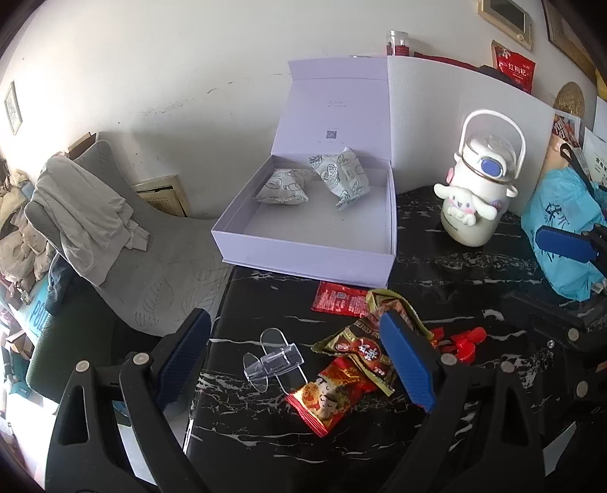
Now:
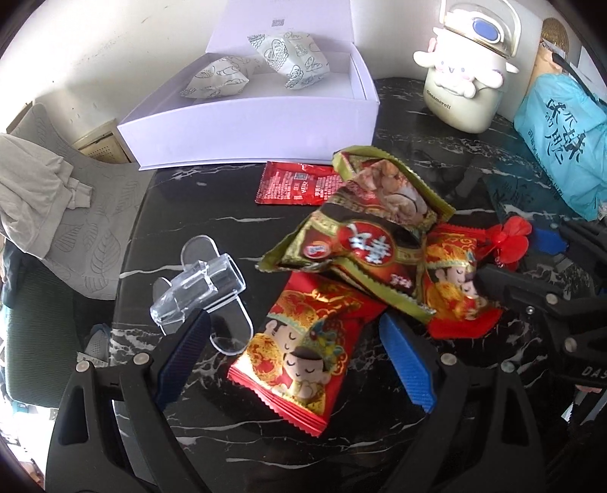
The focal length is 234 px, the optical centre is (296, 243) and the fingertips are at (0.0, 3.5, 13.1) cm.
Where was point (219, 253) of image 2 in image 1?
[287, 342]
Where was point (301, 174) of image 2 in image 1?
[341, 293]
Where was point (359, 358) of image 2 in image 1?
[359, 404]
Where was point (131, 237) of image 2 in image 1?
[219, 314]
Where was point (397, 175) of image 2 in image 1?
[401, 310]
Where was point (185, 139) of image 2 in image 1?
[265, 255]
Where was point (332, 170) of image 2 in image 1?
[361, 292]
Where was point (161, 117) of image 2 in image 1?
[250, 239]
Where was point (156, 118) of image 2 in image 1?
[245, 238]
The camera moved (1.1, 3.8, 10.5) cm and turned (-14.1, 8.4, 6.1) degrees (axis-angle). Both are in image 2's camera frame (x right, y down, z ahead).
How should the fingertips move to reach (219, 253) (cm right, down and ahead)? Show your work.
In image 1: (287, 342)
Lens distortion: small
Corrected for the turn = (287, 342) rotated by (14.1, -8.4, -6.1) degrees = (261, 282)
Disparity in x = 261 - 219 = 42 px
Pixels from centre = 261 - 296 = -35 px
Depth = (focal length · move right - pixels from centre · move ahead) / disparity = (234 · 1.1 - (-35) · 10.5) / 42 = (257.4 - (-367.5)) / 42 = 624.9 / 42 = 14.9 cm
Right of the camera ≈ -5.1 cm
Down from the camera ≈ 0.7 cm
From the fingertips = (right, down, depth) - fingertips = (-5.1, 0.7, 14.9) - (0.0, 3.5, 13.1) = (-5.1, -2.8, 1.8) cm
Between the fingers? no
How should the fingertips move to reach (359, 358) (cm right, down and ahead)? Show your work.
In image 1: (359, 404)
Lens distortion: too large to triangulate
Depth ≈ 10.8 cm
Right of the camera ≈ 3.3 cm
Down from the camera ≈ 6.0 cm
From the fingertips = (right, down, depth) - fingertips = (3.3, 6.0, 10.8) - (0.0, 3.5, 13.1) = (3.3, 2.5, -2.3) cm
Between the fingers? no
